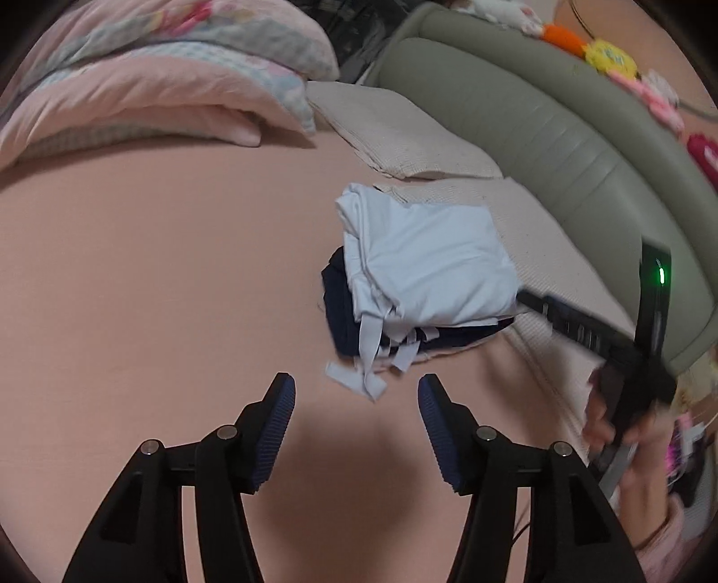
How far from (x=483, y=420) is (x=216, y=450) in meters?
0.243

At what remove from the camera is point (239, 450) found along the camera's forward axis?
6.8 cm

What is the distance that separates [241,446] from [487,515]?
0.228ft

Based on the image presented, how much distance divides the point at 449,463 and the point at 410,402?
0.152 metres

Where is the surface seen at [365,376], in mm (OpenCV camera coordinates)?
(6, 57, 215)

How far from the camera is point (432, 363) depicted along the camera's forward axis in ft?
0.813

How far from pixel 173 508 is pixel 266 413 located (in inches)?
1.86

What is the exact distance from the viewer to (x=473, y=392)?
0.246 metres

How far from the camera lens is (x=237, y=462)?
6.4 centimetres

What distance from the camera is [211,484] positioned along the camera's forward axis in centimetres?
5.2

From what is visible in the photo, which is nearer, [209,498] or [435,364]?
[209,498]

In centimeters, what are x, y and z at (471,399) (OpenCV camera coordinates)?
(10.9, 9.1, 24.0)

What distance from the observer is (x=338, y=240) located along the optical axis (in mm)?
298

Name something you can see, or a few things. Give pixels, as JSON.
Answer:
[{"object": "folded pale blue garment", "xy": [426, 260]}, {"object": "pink bed sheet", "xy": [157, 292]}, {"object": "folded navy garment", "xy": [341, 310]}, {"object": "grey-green padded headboard", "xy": [539, 112]}, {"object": "folded pink quilt", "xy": [135, 90]}]

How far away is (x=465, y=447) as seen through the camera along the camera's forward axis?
0.072 m

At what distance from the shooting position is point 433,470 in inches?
7.59
